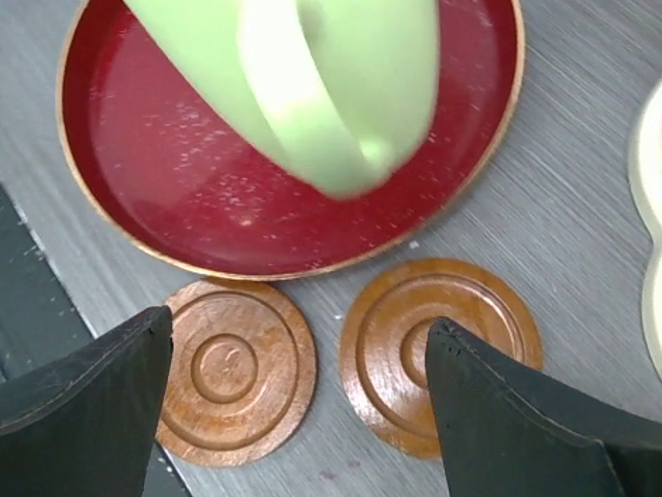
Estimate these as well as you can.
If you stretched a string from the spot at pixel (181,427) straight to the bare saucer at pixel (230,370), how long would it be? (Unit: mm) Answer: 42 millimetres
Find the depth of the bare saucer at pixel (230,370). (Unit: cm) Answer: 31.8 centimetres.
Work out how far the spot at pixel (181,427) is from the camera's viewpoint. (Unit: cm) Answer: It's roughly 31.0 centimetres from the lens.
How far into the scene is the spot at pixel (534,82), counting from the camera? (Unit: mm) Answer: Around 352 millimetres.
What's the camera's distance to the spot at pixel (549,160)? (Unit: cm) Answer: About 33.7 centimetres.
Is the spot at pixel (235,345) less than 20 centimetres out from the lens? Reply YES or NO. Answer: NO
